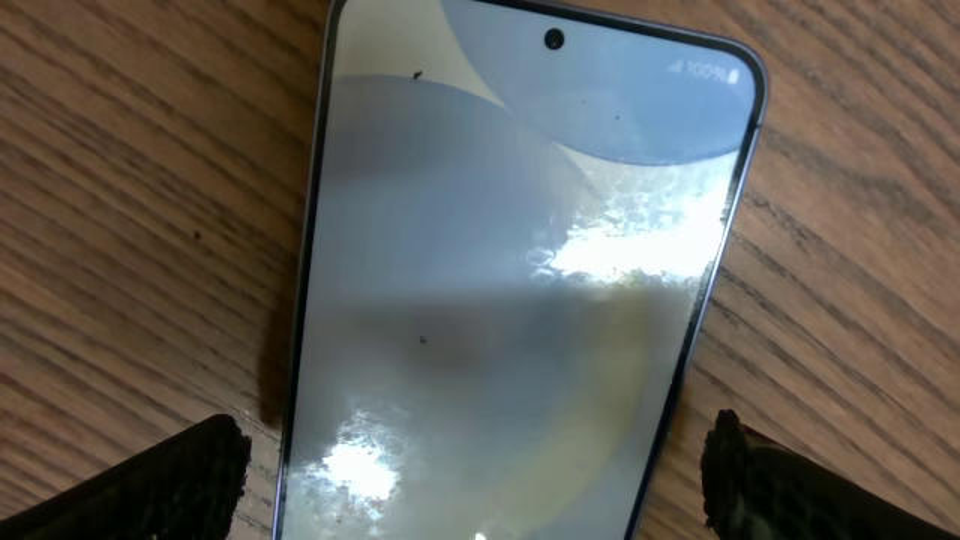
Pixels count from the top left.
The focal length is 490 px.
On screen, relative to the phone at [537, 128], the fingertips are lower.
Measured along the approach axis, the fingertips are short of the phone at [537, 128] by 1.5 cm.
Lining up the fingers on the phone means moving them 1.1 cm to the right and 5.7 cm up.
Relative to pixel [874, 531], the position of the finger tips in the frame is higher.
